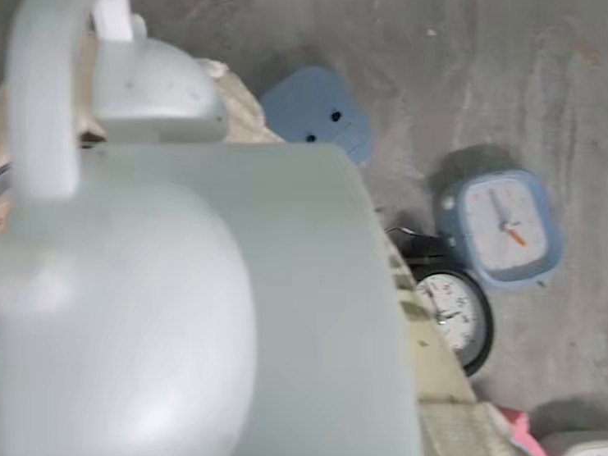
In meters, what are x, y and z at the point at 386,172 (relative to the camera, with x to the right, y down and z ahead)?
(0.070, -0.048, 0.502)

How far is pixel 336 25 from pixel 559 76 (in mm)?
235

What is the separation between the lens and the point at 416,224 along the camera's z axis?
1.653ft

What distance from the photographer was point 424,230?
50.6 centimetres

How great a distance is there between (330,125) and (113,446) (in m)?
0.408

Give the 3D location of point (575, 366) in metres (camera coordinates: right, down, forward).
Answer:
(0.231, 0.109, 0.535)

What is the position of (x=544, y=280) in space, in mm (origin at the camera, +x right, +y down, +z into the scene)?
(210, 40, 537)

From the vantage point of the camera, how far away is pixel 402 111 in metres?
0.515

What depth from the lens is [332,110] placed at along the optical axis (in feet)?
1.487

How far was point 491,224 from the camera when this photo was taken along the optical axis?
0.503m

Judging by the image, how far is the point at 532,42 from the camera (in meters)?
0.573

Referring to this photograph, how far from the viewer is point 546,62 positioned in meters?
0.574

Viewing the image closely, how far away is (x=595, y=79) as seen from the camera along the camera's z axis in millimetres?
590

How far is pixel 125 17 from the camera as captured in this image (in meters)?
0.089
